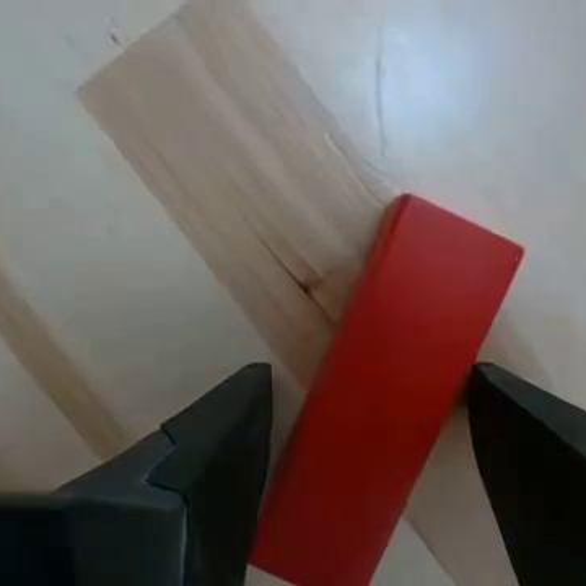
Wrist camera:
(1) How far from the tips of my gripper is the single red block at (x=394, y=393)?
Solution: 0.013 meters
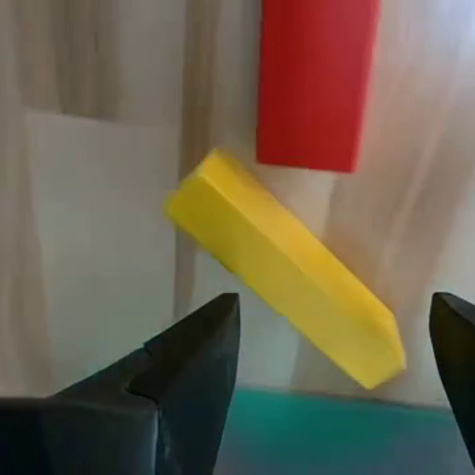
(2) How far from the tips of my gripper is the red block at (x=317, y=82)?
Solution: 0.055 meters
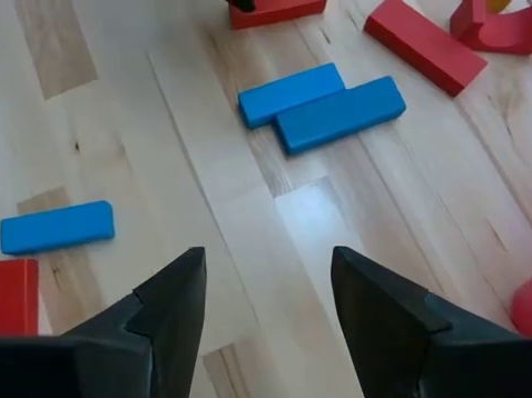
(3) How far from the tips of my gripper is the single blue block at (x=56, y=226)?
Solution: 0.190 meters
